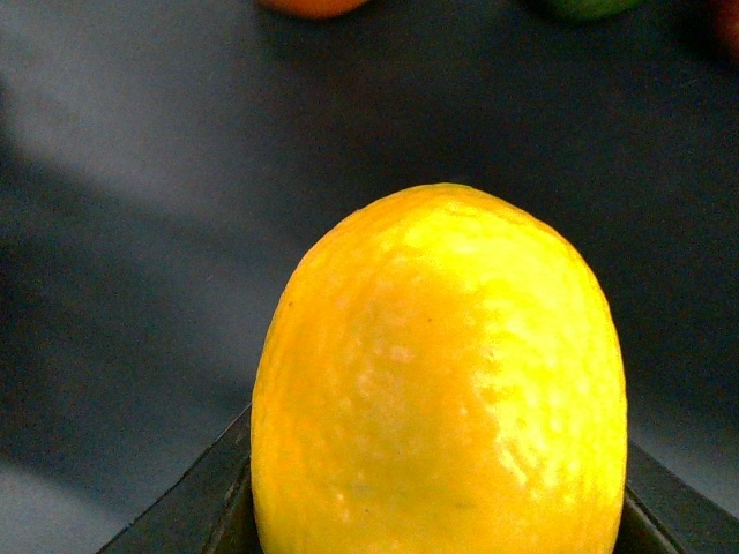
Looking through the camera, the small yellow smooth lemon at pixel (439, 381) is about 6 centimetres away.
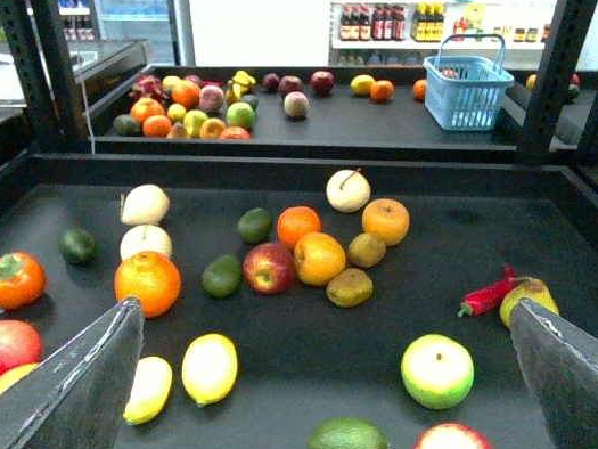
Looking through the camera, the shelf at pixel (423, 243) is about 86 centimetres away.
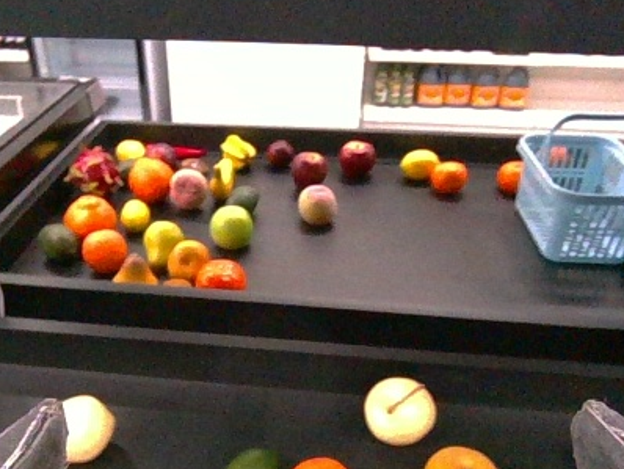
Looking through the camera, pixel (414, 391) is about 79 centimetres away.
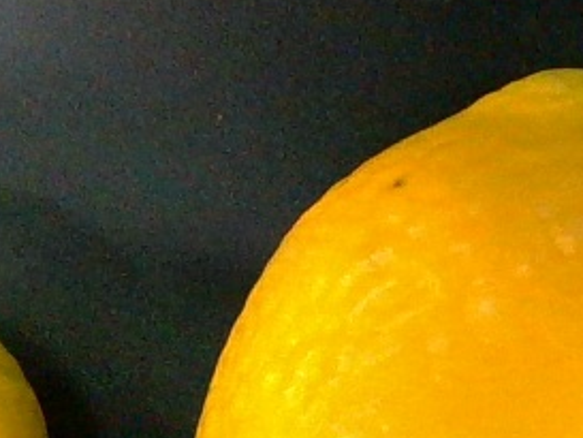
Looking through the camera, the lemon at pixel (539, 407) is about 6 centimetres away.
